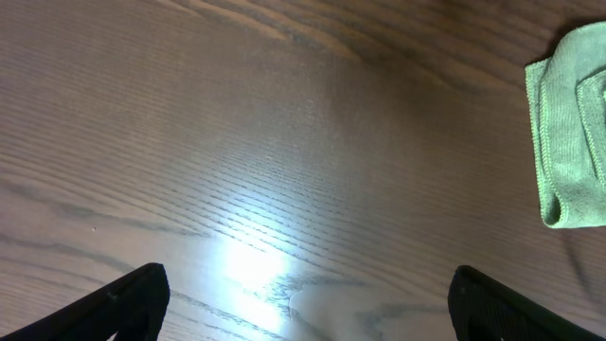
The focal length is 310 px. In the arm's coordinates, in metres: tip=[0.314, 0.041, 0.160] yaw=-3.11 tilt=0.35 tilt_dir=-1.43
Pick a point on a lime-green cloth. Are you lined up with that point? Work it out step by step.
Lime-green cloth: at (566, 77)
Where the gripper would land: (312, 188)
Offset right in the picture ≈ 0.191 m
Offset up in the picture ≈ 0.091 m
Picture right, in the arm's axes = (cos(yaw), sin(yaw)) = (cos(-3.11), sin(-3.11)) = (-1.000, -0.032)
Picture up, in the arm's axes = (-sin(yaw), cos(yaw)) = (0.032, -1.000)
Move = offset right × picture right + offset up × picture up = 0.191 × (-1.000, -0.032) + 0.091 × (0.032, -1.000) = (-0.188, -0.097) m
Target = tip + move = (0.314, 0.041) + (-0.188, -0.097) = (0.126, -0.056) m
Length of the move = √((-0.188)² + (-0.097)²) = 0.212 m
Lined up (within 0.02 m)? 0.212 ≥ 0.02, so no
